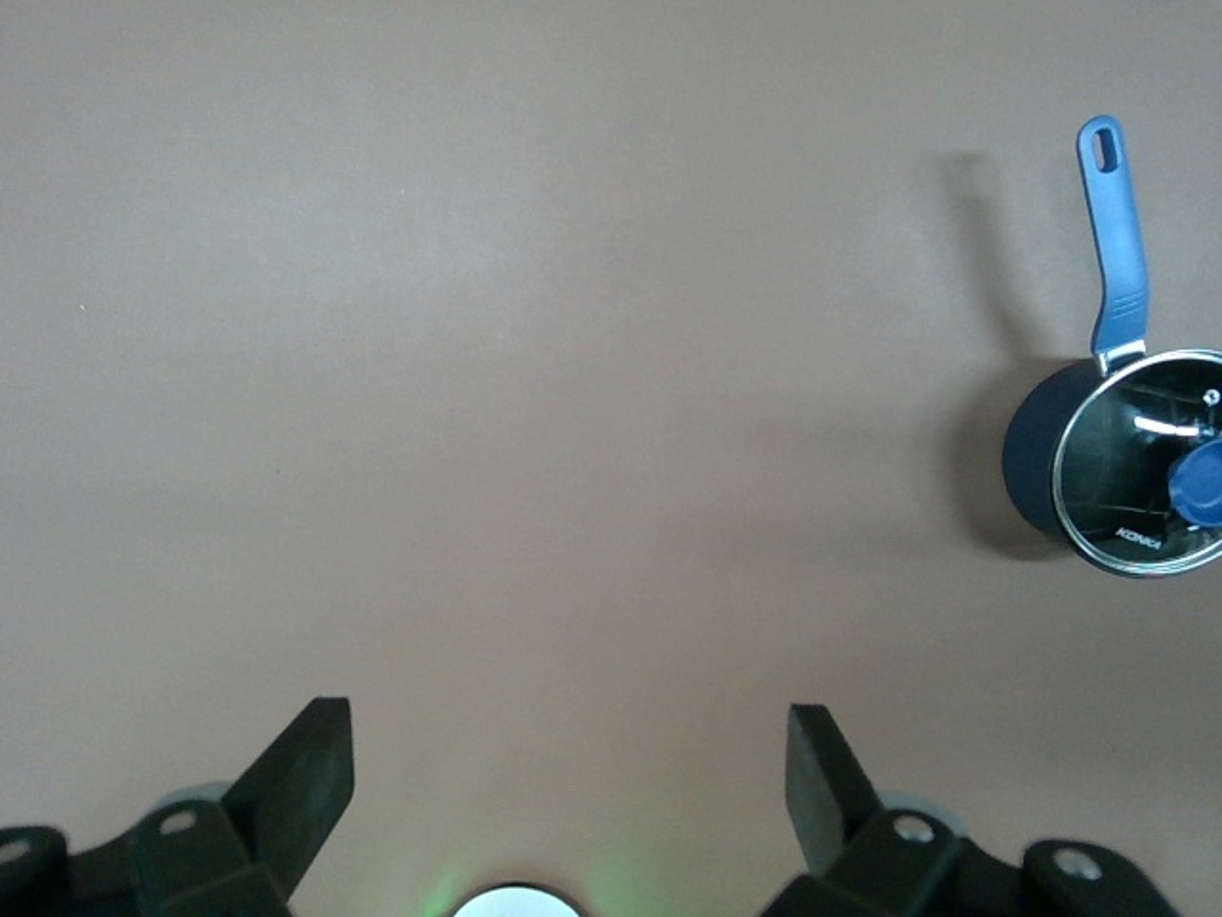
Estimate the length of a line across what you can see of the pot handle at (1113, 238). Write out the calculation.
True size: about 17.0 cm
Opposite edges: (1104, 115), (1123, 357)
Size in pixels = sqrt((1123 - 1104)^2 + (357 - 115)^2) = 243 px
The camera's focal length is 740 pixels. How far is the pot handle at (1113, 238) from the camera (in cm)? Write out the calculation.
Depth = focal length * true size / size in pixels = 740 * 17.0 / 243 = 51.8 cm
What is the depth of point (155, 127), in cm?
58.4
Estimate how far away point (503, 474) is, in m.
0.64
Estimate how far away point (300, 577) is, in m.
0.66
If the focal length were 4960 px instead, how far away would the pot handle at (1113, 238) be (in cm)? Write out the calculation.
Depth = focal length * true size / size in pixels = 4960 * 17.0 / 243 = 347.0 cm
